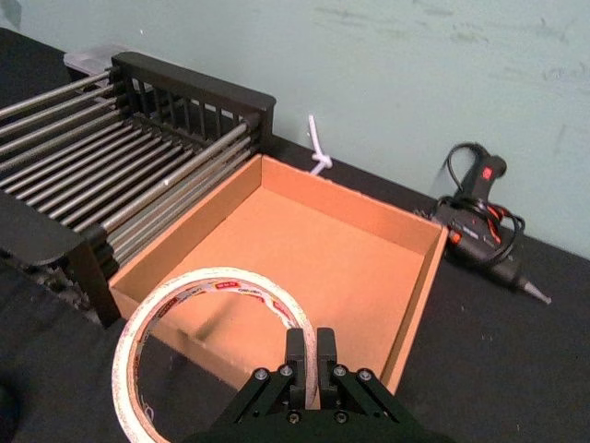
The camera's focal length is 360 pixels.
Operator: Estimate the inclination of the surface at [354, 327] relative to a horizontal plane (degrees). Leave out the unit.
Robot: 0
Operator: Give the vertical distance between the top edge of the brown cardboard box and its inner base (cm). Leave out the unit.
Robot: 3.8
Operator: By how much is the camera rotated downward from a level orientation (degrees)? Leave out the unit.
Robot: 42
